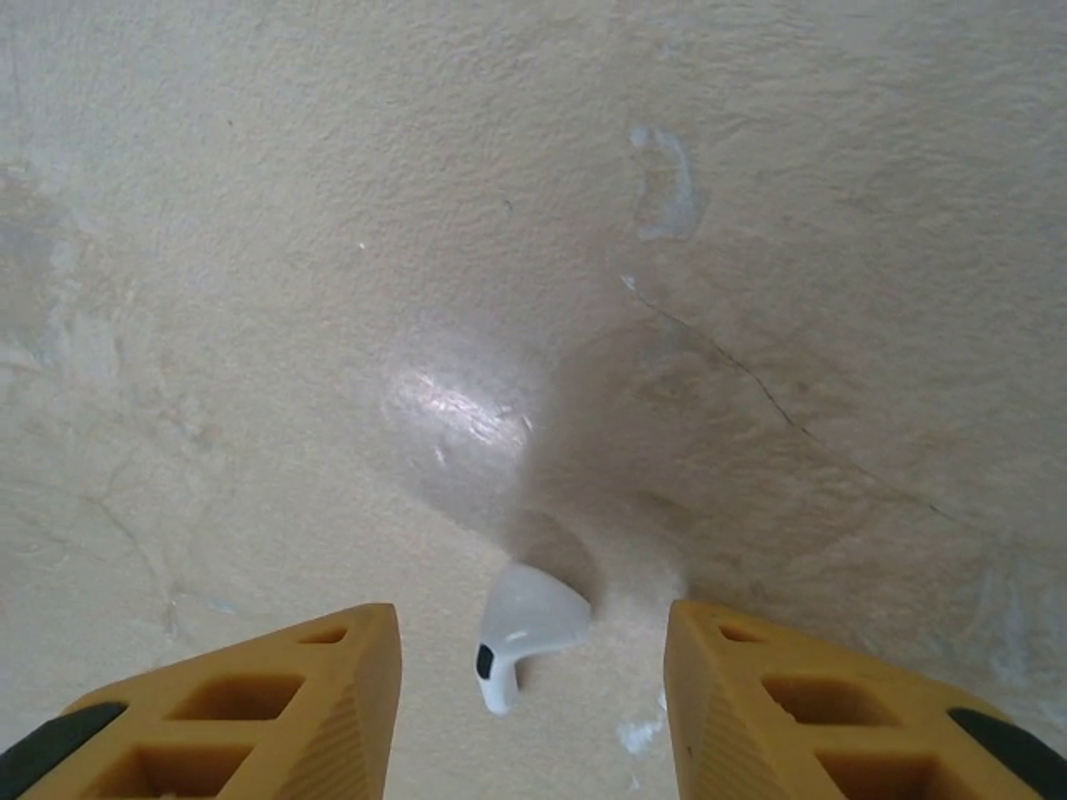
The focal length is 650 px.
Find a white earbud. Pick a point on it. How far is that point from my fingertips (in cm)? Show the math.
Where the fingertips would meet: at (542, 645), depth ≈ 9.4 cm
White earbud: at (536, 615), depth ≈ 9.7 cm
Forward = object depth − fingertip depth = 9.7 − 9.4 = 0.3 cm
Right of the fingertips ≈ -0.1 cm
Down from the fingertips ≈ -0.3 cm
Total distance = √(forward² + right² + down²) = √(0.3² + (-0.1)² + (-0.3)²) = 0.4 cm
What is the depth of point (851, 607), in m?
0.088
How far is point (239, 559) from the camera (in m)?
0.137
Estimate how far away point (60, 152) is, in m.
0.124
